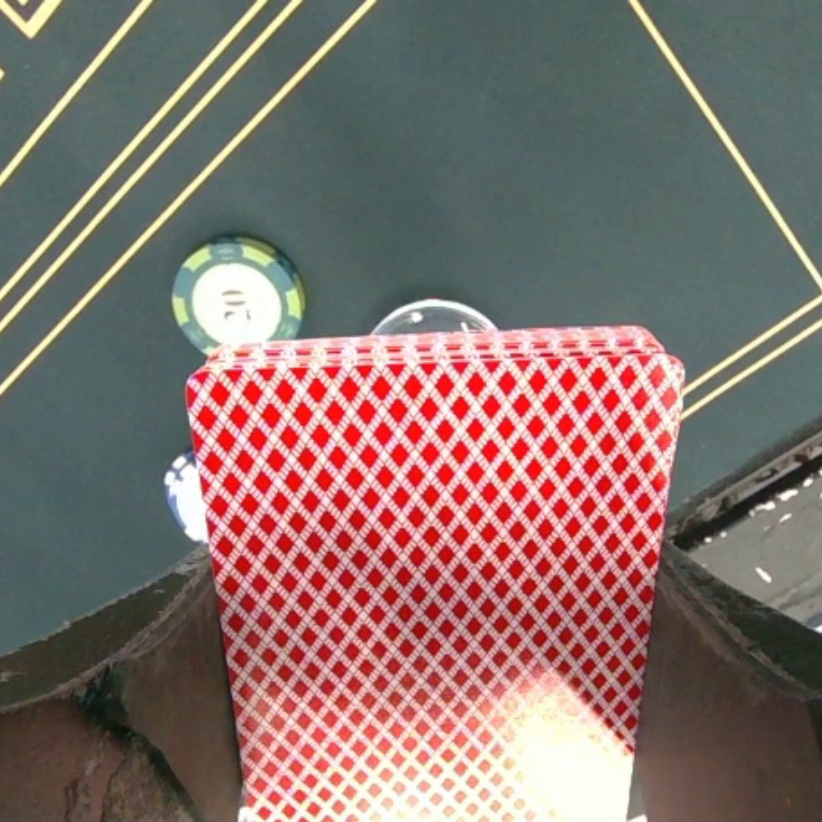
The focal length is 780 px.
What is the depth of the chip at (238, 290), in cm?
24.6
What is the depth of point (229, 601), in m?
0.106
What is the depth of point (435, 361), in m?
0.097
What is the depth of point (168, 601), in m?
0.097
